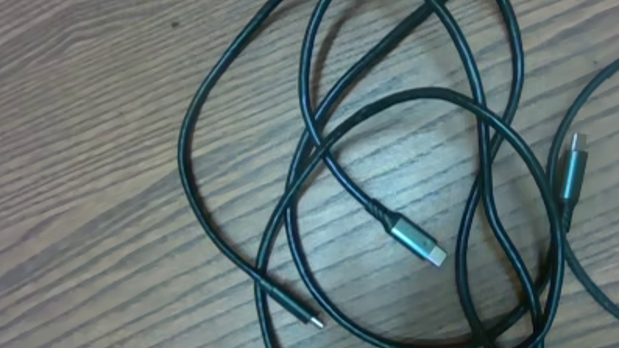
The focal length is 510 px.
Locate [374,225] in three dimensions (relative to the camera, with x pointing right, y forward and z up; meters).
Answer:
(0.032, 0.237, -0.025)

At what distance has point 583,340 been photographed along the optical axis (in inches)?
8.24

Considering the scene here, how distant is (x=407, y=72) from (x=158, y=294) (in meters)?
0.164

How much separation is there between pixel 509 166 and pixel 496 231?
0.033 m

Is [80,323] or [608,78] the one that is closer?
[608,78]

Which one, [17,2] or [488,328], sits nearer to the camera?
[488,328]

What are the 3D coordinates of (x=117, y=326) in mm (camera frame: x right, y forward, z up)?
(-95, 260, -77)

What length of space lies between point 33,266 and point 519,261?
0.243 meters

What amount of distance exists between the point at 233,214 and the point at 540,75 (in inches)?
6.32

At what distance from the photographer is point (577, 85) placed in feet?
0.733

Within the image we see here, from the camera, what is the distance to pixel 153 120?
269mm

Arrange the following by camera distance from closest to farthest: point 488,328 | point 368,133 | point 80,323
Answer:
1. point 488,328
2. point 368,133
3. point 80,323

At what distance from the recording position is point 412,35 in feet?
0.801

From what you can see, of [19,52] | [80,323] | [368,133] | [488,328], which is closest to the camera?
[488,328]

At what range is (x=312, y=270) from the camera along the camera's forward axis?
241 mm

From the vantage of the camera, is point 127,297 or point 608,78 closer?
point 608,78

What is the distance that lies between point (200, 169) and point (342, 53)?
90 millimetres

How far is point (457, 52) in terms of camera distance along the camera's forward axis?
221 millimetres

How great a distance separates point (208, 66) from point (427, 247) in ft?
0.465

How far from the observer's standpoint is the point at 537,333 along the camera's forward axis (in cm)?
20.1

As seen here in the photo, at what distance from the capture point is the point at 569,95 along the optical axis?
22.4 centimetres

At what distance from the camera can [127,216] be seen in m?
0.266

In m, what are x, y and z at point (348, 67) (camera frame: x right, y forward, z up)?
(0.020, 0.249, 0.051)
